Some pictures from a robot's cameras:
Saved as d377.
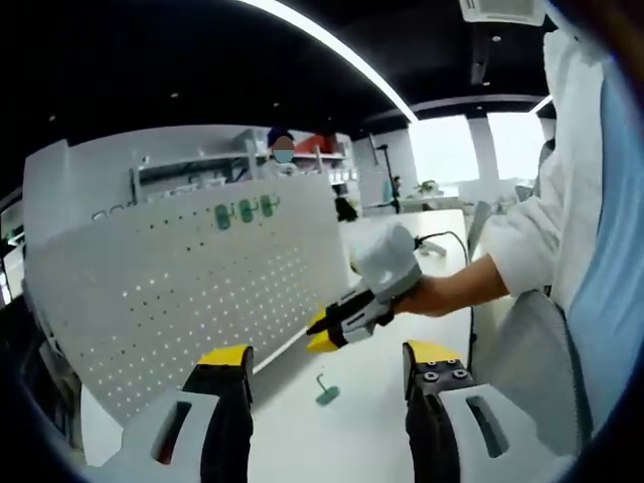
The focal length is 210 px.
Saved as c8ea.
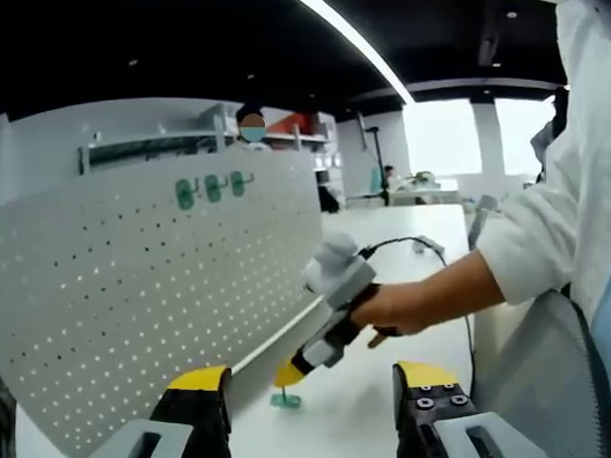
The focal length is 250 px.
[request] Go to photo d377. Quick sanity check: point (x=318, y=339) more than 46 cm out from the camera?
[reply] No.
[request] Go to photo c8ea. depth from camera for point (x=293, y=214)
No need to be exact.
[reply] 53 cm.
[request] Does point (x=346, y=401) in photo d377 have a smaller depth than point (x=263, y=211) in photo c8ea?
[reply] Yes.
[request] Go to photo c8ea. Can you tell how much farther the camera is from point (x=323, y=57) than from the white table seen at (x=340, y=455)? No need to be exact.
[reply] 280 cm.
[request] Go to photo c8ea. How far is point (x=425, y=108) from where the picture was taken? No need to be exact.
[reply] 460 cm.
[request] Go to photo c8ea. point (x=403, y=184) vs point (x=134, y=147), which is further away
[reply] Point (x=403, y=184).
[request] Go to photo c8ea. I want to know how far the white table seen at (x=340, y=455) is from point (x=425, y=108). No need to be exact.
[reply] 597 cm.
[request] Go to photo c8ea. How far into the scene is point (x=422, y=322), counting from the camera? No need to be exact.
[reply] 23 cm.
